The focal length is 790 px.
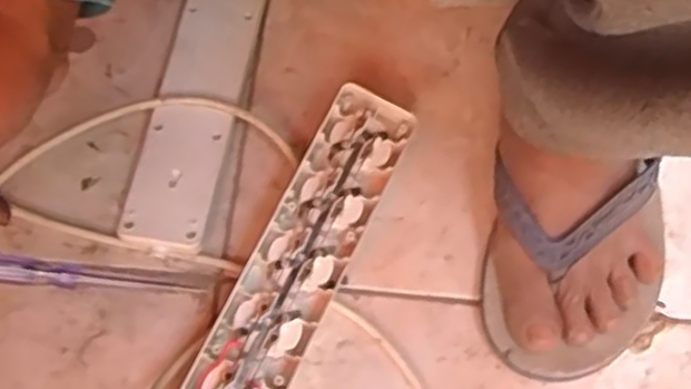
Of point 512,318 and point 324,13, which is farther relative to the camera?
point 324,13

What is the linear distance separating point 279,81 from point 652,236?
0.904 ft

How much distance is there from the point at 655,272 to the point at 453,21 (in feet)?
0.767

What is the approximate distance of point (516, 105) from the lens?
0.452 m

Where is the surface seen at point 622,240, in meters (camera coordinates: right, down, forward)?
(0.175, 0.029, 0.495)

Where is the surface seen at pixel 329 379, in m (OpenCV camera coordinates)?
(-0.009, 0.114, 0.486)

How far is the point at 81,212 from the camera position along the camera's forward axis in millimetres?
530

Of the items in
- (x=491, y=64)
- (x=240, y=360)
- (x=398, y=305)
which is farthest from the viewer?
(x=491, y=64)

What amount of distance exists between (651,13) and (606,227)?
21.8 cm

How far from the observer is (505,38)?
0.446m

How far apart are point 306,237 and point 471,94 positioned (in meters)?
0.176

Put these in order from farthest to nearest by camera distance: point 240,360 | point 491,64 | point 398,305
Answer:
point 491,64
point 398,305
point 240,360

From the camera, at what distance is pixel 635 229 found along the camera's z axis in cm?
49.8

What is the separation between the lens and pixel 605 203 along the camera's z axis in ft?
1.581

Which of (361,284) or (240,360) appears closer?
(240,360)

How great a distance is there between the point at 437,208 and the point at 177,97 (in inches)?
7.51

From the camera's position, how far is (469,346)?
49.3 centimetres

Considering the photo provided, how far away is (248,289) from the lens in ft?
1.559

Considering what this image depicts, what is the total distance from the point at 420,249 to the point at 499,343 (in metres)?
0.081

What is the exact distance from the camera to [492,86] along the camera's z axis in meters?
0.578

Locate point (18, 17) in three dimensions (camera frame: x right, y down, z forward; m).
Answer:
(-0.141, -0.076, 0.353)

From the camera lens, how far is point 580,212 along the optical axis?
484 millimetres
